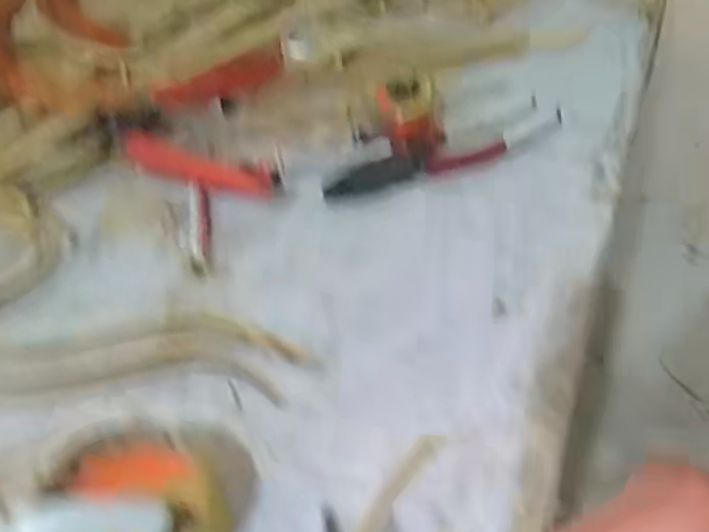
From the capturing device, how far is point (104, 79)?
23.88 inches

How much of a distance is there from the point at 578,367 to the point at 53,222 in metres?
0.355

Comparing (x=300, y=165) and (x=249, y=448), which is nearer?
(x=249, y=448)

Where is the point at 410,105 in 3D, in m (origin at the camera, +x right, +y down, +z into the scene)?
(0.041, -0.117, 0.533)

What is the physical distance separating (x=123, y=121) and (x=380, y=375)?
27.1 cm

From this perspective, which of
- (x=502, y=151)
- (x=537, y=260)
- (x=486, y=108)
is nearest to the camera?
(x=537, y=260)

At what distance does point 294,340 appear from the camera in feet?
1.415

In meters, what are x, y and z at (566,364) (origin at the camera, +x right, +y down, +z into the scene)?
(0.122, 0.057, 0.421)

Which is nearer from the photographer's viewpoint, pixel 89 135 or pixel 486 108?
pixel 89 135

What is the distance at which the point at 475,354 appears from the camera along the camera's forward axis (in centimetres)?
42.9

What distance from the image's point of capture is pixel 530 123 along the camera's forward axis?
54.7 cm

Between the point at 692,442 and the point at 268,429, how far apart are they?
103.5cm

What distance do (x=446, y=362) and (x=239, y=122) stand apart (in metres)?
0.270

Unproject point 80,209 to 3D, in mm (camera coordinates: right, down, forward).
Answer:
(-192, -40, 514)

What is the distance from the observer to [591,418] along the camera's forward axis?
124.8 centimetres

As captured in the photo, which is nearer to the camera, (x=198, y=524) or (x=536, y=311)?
(x=198, y=524)

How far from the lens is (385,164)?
0.516 metres

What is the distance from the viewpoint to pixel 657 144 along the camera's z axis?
1500 millimetres

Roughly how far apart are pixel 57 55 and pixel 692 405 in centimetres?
110.7

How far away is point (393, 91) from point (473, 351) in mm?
218

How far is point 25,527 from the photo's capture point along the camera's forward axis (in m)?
0.294

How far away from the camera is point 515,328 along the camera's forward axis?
441mm

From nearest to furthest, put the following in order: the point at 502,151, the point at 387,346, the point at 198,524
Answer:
the point at 198,524 → the point at 387,346 → the point at 502,151
